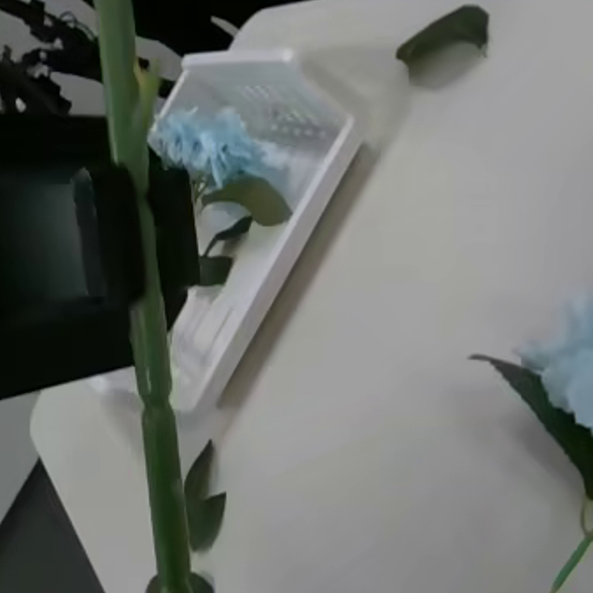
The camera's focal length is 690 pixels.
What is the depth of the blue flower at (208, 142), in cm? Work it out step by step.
Actual size ≈ 7.3 cm
Opposite edges: (208, 116), (208, 186)
Apparent size = 186 - 116 = 70 px
Depth = focal length * actual size / apparent size = 690 * 7.3 / 70 = 72.0 cm
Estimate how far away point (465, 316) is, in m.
0.504
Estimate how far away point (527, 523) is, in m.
0.403
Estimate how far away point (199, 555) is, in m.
0.618
